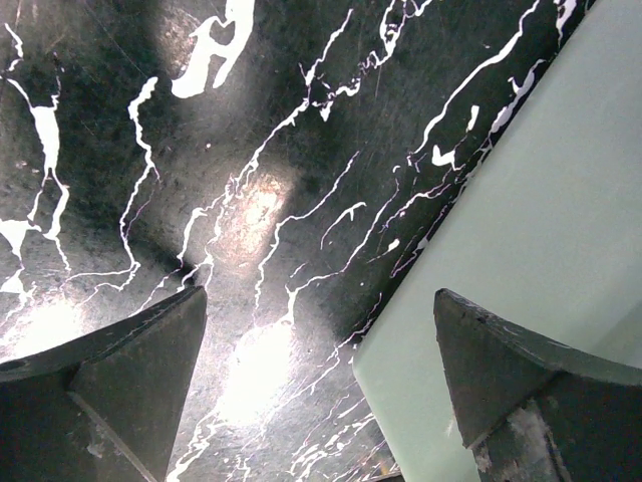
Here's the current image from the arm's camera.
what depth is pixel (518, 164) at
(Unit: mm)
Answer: 158mm.
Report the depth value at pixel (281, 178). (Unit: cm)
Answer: The depth is 14.2cm.
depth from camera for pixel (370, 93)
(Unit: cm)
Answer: Around 13.8cm.
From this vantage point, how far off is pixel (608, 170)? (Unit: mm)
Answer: Close to 130mm.
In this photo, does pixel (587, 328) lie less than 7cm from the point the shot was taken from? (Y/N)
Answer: N.
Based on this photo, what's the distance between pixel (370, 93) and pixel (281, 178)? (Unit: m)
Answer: 0.043m or so.
